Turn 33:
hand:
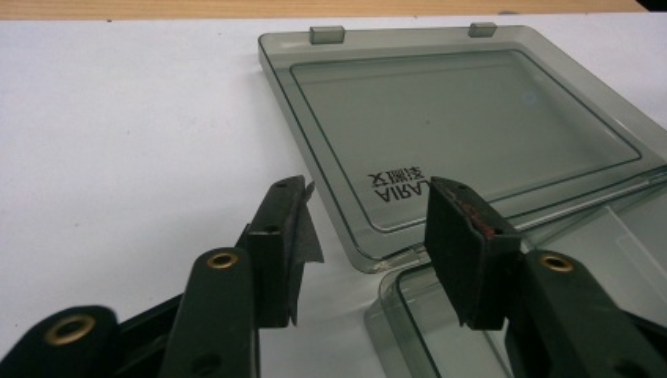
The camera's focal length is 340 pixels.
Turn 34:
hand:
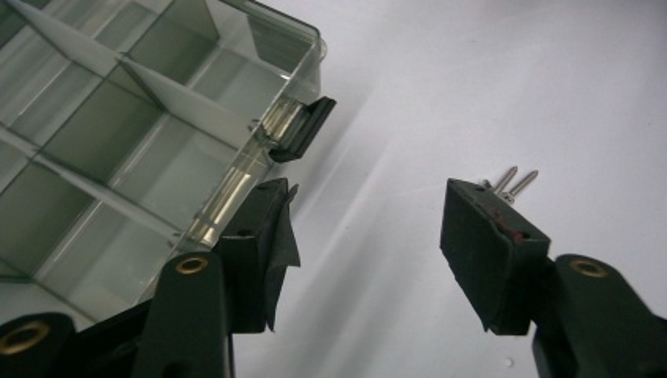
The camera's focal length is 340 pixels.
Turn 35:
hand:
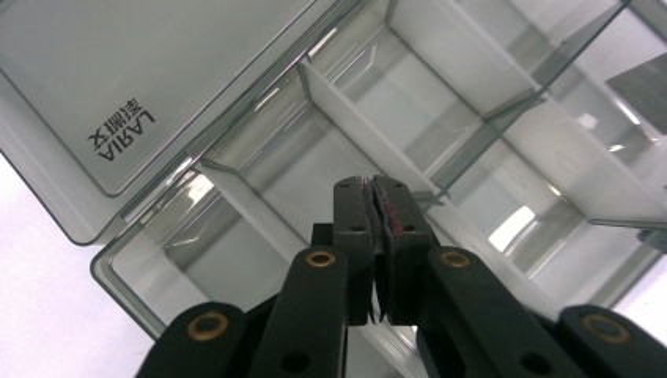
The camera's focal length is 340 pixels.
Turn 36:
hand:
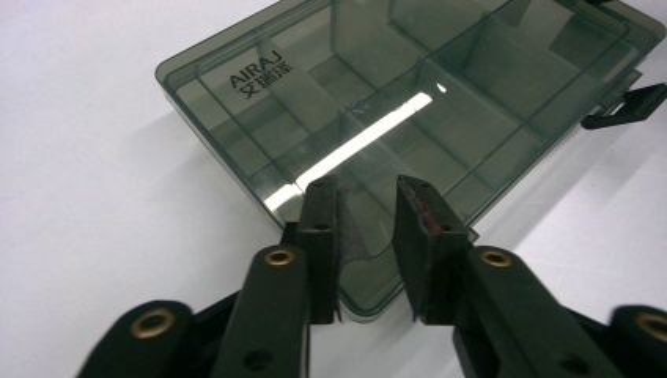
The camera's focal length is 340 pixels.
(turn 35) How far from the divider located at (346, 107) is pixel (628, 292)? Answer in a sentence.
In the real scene, pixel (628, 292) and the divider located at (346, 107) are separated by 15.1 centimetres, point to point.

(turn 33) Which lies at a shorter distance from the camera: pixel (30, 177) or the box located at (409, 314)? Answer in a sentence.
Between pixel (30, 177) and the box located at (409, 314), the one closer to the camera is the box located at (409, 314).

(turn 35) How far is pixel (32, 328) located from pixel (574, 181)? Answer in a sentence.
The Euclidean distance from pixel (32, 328) to pixel (574, 181) measures 23.7 centimetres.

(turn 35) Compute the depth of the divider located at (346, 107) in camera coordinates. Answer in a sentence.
The photo places the divider located at (346, 107) at a depth of 11.4 centimetres.

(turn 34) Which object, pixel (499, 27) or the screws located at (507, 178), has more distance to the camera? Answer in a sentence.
Between pixel (499, 27) and the screws located at (507, 178), the one lying at greater depth is pixel (499, 27).

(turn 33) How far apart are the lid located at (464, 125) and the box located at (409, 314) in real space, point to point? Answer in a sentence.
The actual distance between the lid located at (464, 125) and the box located at (409, 314) is close to 13.8 centimetres.

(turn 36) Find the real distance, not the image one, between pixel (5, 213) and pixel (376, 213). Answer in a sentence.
The Euclidean distance from pixel (5, 213) to pixel (376, 213) measures 17.6 centimetres.

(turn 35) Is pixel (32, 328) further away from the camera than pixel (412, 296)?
Yes.

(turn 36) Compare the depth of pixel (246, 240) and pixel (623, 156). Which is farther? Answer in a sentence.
Of the pair pixel (246, 240) and pixel (623, 156), the one farther out is pixel (623, 156).

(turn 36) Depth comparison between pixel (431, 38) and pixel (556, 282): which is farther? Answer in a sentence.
Of pixel (431, 38) and pixel (556, 282), the one farther from the camera is pixel (431, 38).

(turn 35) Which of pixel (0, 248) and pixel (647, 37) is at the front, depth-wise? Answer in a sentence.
Weighing pixel (0, 248) against pixel (647, 37) for camera distance, the nearer is pixel (647, 37).

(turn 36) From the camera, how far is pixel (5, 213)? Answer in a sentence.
The camera sees pixel (5, 213) at a depth of 16.2 centimetres.

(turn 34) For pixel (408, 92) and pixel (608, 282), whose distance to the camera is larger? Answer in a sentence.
For pixel (408, 92) versus pixel (608, 282), the deeper object is pixel (408, 92).

